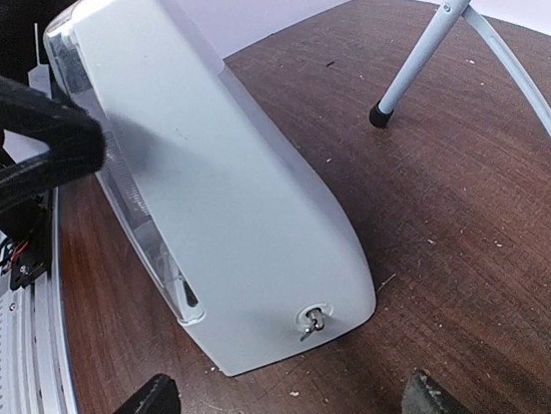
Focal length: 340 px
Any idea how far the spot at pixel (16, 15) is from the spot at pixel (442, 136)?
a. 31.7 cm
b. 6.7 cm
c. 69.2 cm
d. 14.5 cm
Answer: a
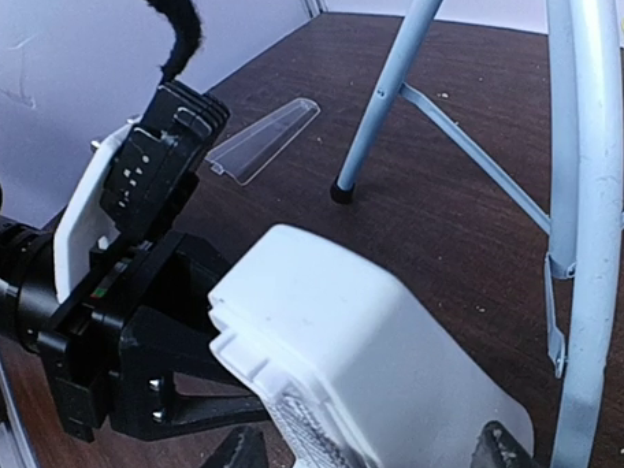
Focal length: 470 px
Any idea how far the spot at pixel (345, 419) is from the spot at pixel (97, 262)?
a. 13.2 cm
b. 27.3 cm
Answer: a
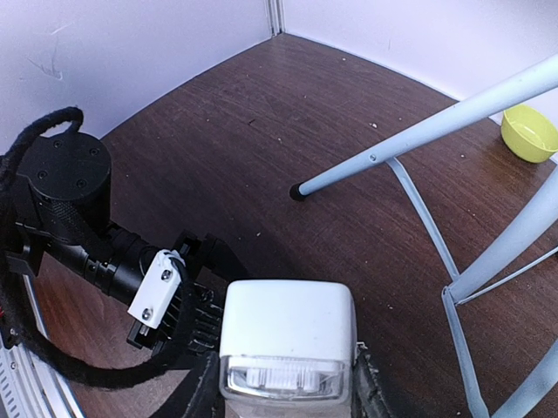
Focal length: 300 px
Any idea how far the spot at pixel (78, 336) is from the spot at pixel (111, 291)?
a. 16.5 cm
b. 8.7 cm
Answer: a
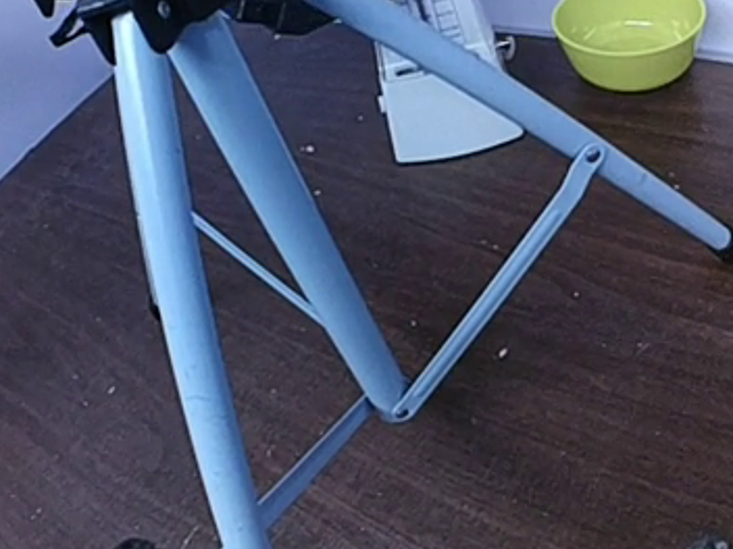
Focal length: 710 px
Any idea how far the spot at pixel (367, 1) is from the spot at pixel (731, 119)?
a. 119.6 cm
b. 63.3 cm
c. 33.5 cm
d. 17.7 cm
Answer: c
